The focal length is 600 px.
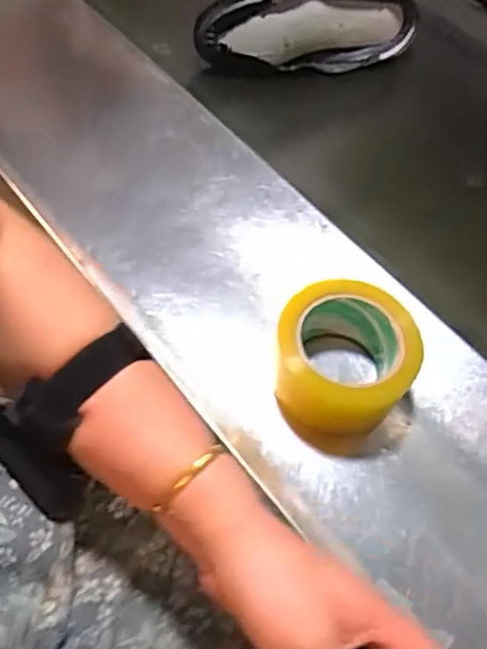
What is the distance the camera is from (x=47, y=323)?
0.308m

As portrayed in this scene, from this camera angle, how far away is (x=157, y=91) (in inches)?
26.61

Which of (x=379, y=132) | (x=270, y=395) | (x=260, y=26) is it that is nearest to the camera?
(x=270, y=395)

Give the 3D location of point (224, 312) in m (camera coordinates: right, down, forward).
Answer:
(-0.018, -0.010, 0.543)

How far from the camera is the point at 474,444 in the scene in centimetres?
49.9

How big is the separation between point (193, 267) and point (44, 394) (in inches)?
11.26

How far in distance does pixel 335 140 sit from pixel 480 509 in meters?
0.542

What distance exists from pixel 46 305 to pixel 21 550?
14.1cm

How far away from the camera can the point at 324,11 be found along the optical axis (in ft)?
2.434

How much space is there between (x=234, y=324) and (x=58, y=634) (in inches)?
11.21

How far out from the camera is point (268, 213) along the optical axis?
0.602 m

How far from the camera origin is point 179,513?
11.84 inches

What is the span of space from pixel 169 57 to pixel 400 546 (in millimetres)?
659

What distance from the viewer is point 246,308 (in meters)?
0.546

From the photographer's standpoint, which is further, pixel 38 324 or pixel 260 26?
pixel 260 26

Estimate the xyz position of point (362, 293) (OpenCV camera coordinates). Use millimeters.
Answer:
(93, -25, 483)

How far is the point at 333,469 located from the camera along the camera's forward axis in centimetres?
47.7

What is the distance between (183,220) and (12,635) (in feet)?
1.314

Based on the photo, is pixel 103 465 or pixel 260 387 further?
pixel 260 387

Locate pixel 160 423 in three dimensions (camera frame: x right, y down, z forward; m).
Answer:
(-0.044, 0.052, 0.309)

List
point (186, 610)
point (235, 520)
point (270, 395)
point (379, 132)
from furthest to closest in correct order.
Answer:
point (379, 132)
point (270, 395)
point (186, 610)
point (235, 520)

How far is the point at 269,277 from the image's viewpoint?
1.851 ft

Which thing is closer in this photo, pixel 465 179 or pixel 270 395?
pixel 270 395
